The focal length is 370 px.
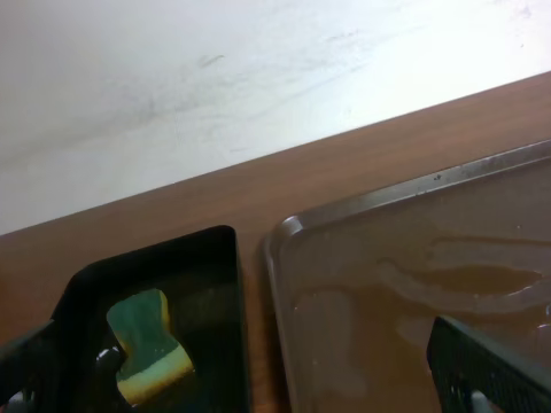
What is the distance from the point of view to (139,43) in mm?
528

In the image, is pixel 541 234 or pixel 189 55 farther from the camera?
pixel 189 55

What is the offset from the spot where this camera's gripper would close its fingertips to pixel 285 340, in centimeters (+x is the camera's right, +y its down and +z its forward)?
(1.5, 6.8, 19.1)

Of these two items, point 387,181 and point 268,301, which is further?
point 387,181

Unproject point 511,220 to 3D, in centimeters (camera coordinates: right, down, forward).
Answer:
(20.9, 1.3, 34.5)

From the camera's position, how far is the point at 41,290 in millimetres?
461

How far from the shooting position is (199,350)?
1.012 feet

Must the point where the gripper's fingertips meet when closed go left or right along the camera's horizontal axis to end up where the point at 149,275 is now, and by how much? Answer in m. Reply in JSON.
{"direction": "left", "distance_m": 0.133}

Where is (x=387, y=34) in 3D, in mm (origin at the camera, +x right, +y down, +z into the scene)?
(162, -250, 553)

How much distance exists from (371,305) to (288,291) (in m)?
0.075

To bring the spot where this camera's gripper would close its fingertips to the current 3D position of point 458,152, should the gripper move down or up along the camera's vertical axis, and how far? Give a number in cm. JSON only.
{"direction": "up", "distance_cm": 10.1}

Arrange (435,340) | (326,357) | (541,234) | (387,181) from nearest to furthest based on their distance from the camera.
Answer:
(435,340)
(326,357)
(541,234)
(387,181)

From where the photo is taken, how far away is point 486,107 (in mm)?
557

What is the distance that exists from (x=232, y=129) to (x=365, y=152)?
0.214 meters

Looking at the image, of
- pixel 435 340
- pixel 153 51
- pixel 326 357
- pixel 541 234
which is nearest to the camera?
pixel 435 340

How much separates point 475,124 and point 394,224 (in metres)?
0.242

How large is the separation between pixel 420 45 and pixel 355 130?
0.152m

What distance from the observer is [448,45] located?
56.8 centimetres

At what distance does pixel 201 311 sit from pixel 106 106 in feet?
1.288

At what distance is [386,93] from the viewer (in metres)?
0.598

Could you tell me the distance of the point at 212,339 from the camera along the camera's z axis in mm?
316

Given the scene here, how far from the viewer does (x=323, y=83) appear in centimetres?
58.0

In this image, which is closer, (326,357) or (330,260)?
(326,357)

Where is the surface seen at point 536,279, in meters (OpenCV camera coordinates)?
(0.193, 0.054, 0.288)

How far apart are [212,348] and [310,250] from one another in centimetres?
13.6

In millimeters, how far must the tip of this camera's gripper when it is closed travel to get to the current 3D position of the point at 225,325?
244

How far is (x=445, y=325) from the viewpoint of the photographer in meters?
0.091
